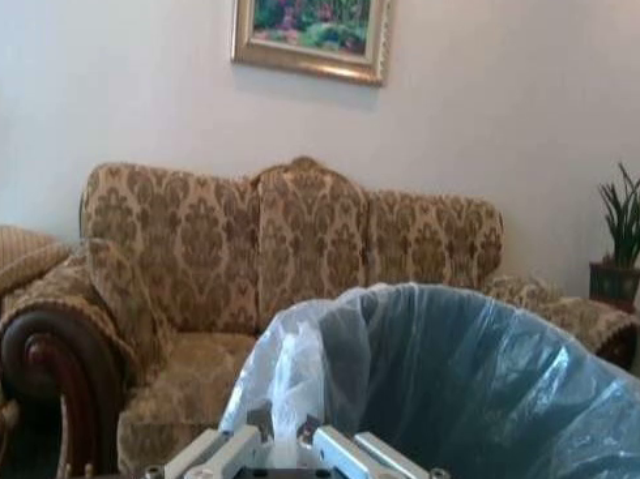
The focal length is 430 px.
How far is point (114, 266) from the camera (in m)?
1.370
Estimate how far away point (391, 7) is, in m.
2.213
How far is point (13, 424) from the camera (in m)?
1.227
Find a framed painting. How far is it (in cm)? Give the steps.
Position in the image: (308, 17)
Endpoints: (235, 13), (388, 24)
Apparent size = sqrt((388 - 235)^2 + (24 - 13)^2) = 153 px
True size ≈ 79.6 cm
Distance from the camera = focal length * true size / apparent size = 430 * 79.6 / 153 = 223.7 cm
